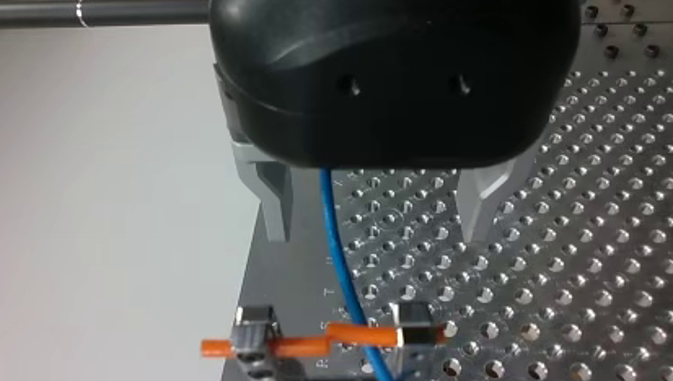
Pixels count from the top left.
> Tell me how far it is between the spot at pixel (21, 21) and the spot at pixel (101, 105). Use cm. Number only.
22.2
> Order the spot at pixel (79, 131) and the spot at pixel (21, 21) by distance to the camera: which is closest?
spot at pixel (79, 131)
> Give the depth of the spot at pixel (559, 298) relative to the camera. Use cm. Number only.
25.8
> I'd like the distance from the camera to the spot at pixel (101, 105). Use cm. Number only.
44.4
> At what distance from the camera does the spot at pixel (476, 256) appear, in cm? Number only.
27.8
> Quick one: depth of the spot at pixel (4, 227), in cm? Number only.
35.3
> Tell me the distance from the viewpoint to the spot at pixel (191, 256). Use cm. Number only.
31.9
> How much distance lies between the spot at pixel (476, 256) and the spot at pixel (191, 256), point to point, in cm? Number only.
17.7
